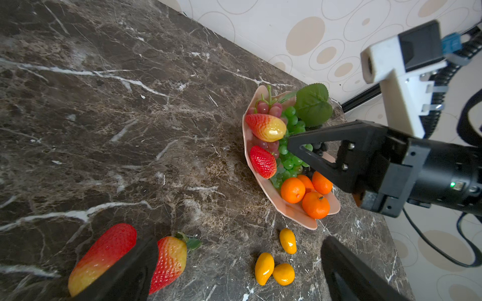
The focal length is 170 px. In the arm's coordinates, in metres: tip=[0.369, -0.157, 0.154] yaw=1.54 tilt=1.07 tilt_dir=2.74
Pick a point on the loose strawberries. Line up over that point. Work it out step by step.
Loose strawberries: at (169, 260)
Going straight down, the gripper lands at: (176, 248)
Offset right in the picture ~ -0.006 m
Offset up in the picture ~ -0.010 m
Picture right, in the arm's axes = (cos(yaw), sin(yaw)) = (cos(1.54), sin(1.54)) = (0.031, 1.000)
Picture up, in the arm's axes = (-sin(yaw), cos(yaw)) = (-1.000, 0.031)
Move = offset right * picture right + offset up * picture up = -0.006 * (0.031, 1.000) + (-0.010) * (-1.000, 0.031) = (0.010, -0.006) m
New position = tip + move = (0.369, -0.157) + (0.010, -0.006) = (0.379, -0.163) m
Distance to move = sqrt(0.010**2 + (-0.006)**2) = 0.012 m
Lined up to begin with (within 0.02 m)? 0.012 < 0.02, so yes
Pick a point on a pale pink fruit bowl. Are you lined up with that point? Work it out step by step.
Pale pink fruit bowl: at (287, 211)
Going straight down, the gripper lands at: (176, 248)
Offset right in the picture ~ 0.161 m
Offset up in the picture ~ 0.045 m
Picture right, in the arm's axes = (cos(yaw), sin(yaw)) = (cos(1.54), sin(1.54)) = (0.031, 1.000)
Picture up, in the arm's axes = (-sin(yaw), cos(yaw)) = (-1.000, 0.031)
Move = offset right * picture right + offset up * picture up = 0.161 * (0.031, 1.000) + 0.045 * (-1.000, 0.031) = (-0.040, 0.162) m
New position = tip + move = (0.369, -0.157) + (-0.040, 0.162) = (0.329, 0.005) m
Distance to move = sqrt((-0.040)**2 + 0.162**2) = 0.167 m
Lined up (within 0.02 m)? 0.167 >= 0.02, so no
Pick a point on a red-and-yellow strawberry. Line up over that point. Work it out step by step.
Red-and-yellow strawberry: at (266, 127)
Going straight down, the gripper lands at: (176, 248)
Offset right in the picture ~ 0.061 m
Offset up in the picture ~ 0.117 m
Picture right, in the arm's axes = (cos(yaw), sin(yaw)) = (cos(1.54), sin(1.54)) = (0.031, 1.000)
Picture up, in the arm's axes = (-sin(yaw), cos(yaw)) = (-1.000, 0.031)
Move = offset right * picture right + offset up * picture up = 0.061 * (0.031, 1.000) + 0.117 * (-1.000, 0.031) = (-0.115, 0.065) m
New position = tip + move = (0.369, -0.157) + (-0.115, 0.065) = (0.254, -0.092) m
Distance to move = sqrt((-0.115)**2 + 0.065**2) = 0.132 m
Lined up to begin with (within 0.02 m)? 0.132 >= 0.02, so no
